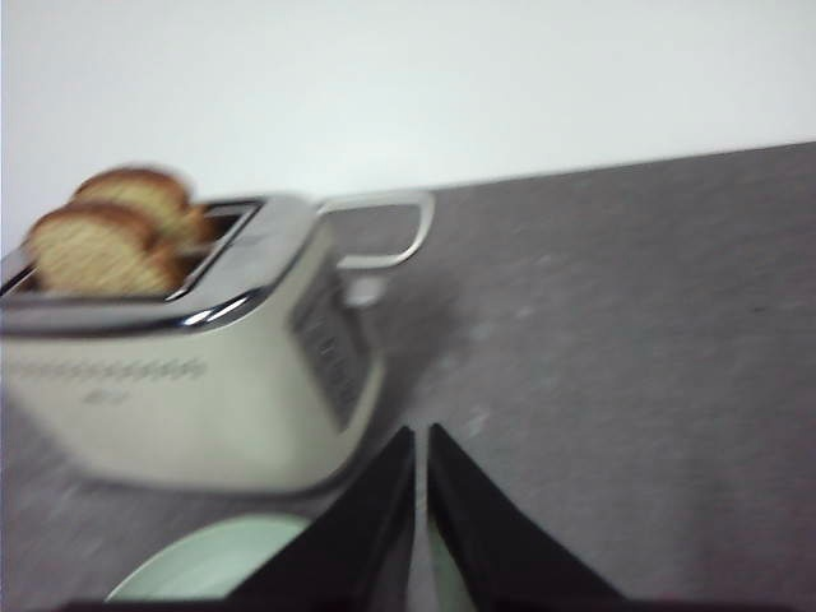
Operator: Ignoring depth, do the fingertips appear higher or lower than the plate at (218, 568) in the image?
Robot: Higher
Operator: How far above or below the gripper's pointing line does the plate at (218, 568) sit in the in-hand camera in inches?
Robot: Down 8.9 inches
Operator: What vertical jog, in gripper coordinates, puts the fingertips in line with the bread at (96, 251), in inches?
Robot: Down 1.0 inches
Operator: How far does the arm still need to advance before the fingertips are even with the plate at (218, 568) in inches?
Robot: 7.3 inches
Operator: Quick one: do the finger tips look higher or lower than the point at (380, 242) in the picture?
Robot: Lower
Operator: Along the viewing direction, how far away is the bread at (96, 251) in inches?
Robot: 13.7 inches
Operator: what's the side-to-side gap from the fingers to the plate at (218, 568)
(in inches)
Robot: Left 5.2 inches
